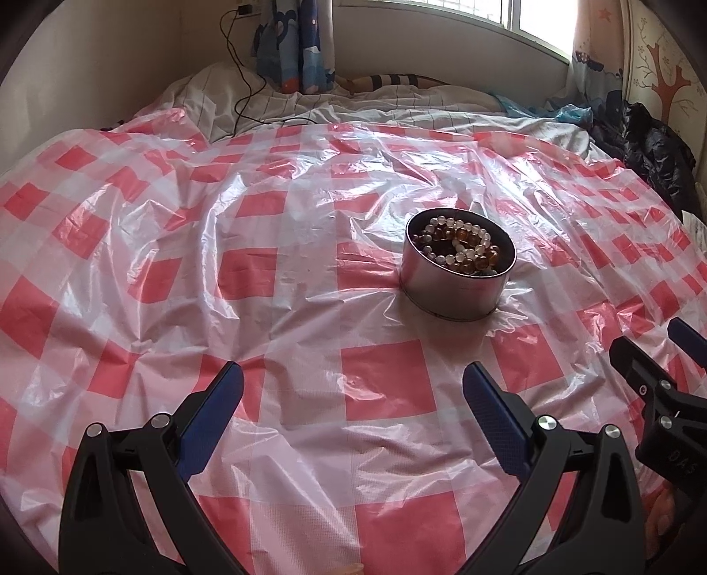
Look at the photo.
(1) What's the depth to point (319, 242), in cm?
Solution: 25.7 cm.
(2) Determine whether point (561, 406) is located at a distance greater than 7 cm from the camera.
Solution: Yep.
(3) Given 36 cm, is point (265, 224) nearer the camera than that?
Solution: Yep.
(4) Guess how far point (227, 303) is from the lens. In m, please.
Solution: 0.216 m.
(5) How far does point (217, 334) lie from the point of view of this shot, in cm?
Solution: 19.6 cm.
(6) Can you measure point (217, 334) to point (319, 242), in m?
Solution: 0.126 m.
